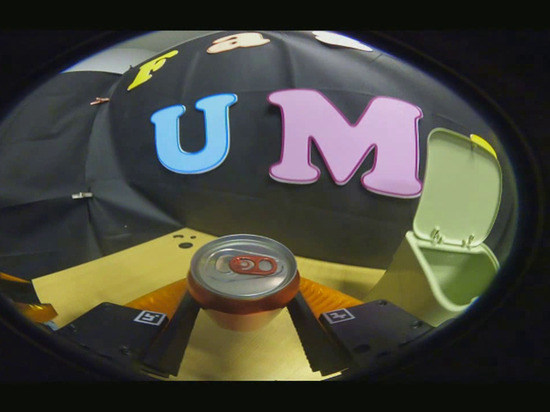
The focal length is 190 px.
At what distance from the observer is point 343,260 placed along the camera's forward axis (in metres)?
0.542

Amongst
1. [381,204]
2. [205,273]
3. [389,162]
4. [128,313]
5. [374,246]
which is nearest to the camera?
[128,313]

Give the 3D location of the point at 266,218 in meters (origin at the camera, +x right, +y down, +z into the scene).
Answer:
(-0.024, 0.042, 0.539)

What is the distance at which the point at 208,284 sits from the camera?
0.082 m

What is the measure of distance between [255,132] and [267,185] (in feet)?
0.519

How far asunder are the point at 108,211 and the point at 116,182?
0.189 m

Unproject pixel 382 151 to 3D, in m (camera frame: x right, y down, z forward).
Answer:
(0.248, -0.135, 0.336)

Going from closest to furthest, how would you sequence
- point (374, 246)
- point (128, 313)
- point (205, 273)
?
point (128, 313) → point (205, 273) → point (374, 246)

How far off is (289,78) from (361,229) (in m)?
0.465

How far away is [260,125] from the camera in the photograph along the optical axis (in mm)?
393

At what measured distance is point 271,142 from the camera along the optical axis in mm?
408

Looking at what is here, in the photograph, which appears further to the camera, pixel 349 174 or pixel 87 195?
pixel 87 195

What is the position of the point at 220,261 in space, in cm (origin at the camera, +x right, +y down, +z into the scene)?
(-3.0, 3.7, 9.7)

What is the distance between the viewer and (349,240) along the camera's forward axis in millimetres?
488

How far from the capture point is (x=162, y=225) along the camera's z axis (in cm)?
64.9

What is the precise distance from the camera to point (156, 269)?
1.556 feet

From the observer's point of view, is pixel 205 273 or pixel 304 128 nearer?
pixel 205 273

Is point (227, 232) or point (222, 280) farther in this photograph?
point (227, 232)

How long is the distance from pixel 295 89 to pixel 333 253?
525 mm

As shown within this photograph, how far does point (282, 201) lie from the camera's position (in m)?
0.487

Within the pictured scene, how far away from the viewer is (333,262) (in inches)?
22.53

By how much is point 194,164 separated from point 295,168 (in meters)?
0.297

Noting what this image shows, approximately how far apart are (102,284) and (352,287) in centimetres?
81.0
